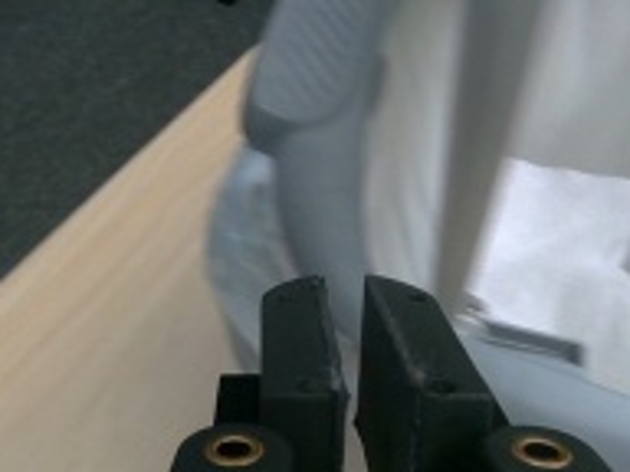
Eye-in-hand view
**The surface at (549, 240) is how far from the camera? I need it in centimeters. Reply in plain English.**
The distance between the lens and the surface at (549, 240) is 27.1cm.

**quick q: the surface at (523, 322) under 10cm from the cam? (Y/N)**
N

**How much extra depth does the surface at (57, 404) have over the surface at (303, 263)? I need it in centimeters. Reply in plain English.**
The difference in camera distance, the surface at (57, 404) minus the surface at (303, 263), is 23.1cm.

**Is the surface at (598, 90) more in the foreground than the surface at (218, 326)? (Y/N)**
Y

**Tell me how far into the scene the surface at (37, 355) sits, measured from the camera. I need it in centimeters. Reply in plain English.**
The camera is separated from the surface at (37, 355) by 39.8cm.

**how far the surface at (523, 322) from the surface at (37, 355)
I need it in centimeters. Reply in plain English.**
Going straight from the surface at (523, 322) to the surface at (37, 355) covers 27.8cm.

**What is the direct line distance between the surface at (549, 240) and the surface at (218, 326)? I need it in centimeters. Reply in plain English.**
The straight-line distance between the surface at (549, 240) and the surface at (218, 326) is 21.3cm.

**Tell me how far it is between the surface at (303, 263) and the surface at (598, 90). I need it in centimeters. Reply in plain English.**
The distance from the surface at (303, 263) to the surface at (598, 90) is 17.2cm.

